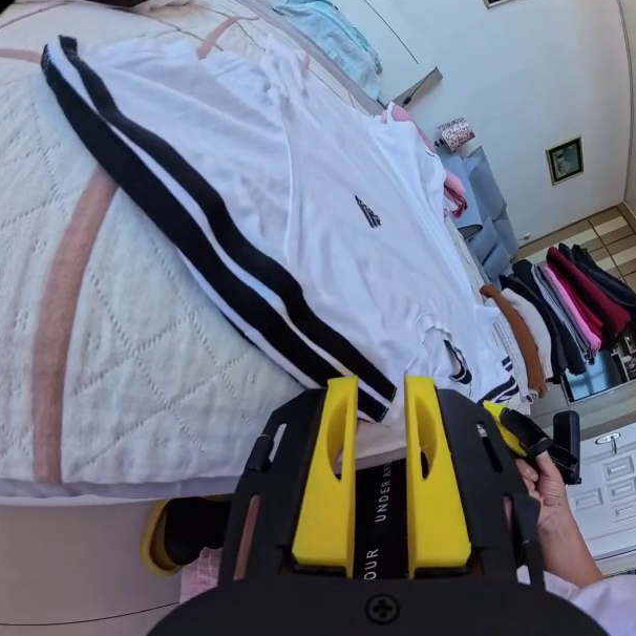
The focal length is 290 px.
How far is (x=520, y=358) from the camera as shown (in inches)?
31.61

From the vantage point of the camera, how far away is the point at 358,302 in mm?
217

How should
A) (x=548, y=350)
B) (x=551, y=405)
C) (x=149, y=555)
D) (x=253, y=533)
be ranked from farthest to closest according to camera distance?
(x=551, y=405), (x=548, y=350), (x=149, y=555), (x=253, y=533)

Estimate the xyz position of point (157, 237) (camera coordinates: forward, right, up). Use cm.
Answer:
(12.4, -7.2, 3.8)

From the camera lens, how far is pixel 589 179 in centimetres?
275.6

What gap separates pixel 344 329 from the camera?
0.195 m

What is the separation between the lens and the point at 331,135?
1.250 feet

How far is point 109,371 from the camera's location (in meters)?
0.106

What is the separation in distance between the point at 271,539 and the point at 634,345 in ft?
17.541

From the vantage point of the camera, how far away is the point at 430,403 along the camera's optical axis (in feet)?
0.317

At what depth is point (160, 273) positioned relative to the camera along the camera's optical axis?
12.3 cm

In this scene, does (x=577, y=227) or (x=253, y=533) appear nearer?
(x=253, y=533)

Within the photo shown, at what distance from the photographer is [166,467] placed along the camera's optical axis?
13.3 centimetres

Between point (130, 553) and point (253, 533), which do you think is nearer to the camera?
point (253, 533)

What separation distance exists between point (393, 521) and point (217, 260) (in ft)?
1.281

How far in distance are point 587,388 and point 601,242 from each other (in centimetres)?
232.2

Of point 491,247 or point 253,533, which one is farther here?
point 491,247

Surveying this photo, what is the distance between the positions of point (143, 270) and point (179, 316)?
0.086ft

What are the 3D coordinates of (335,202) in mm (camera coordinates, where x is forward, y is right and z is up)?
(258, 13, 104)

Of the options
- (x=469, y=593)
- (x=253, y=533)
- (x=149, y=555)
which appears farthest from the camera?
(x=149, y=555)

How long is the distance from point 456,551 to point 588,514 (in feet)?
9.410

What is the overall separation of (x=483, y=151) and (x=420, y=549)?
138.90 inches

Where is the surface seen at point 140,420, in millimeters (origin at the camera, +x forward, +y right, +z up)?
(118, -84, -42)
